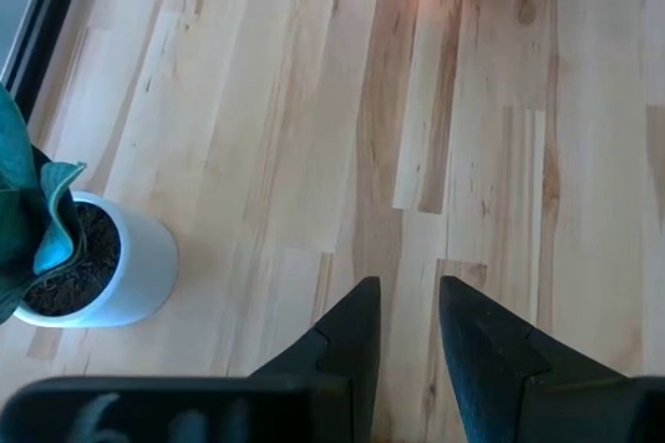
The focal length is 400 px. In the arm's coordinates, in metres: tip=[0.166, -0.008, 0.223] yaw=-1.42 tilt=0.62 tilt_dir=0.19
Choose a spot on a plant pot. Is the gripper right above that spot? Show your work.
Plant pot: pixel (101, 263)
Where the gripper would land: (400, 325)
Offset right in the image ~ -0.216 m
Offset up in the image ~ 0.043 m
Image right, in the arm's axes = (cos(yaw), sin(yaw)) = (cos(-1.42), sin(-1.42)) = (0.150, -0.989)
Image up, in the arm's axes = (-sin(yaw), cos(yaw)) = (0.989, 0.150)
Move = offset right * image right + offset up * image up = -0.216 * (0.150, -0.989) + 0.043 * (0.989, 0.150) = (0.010, 0.220) m
Goal = tip + move = (0.166, -0.008) + (0.010, 0.220) = (0.176, 0.212) m
Length of the move = sqrt(0.010**2 + 0.220**2) = 0.220 m
Lined up (within 0.02 m)? 0.220 >= 0.02, so no
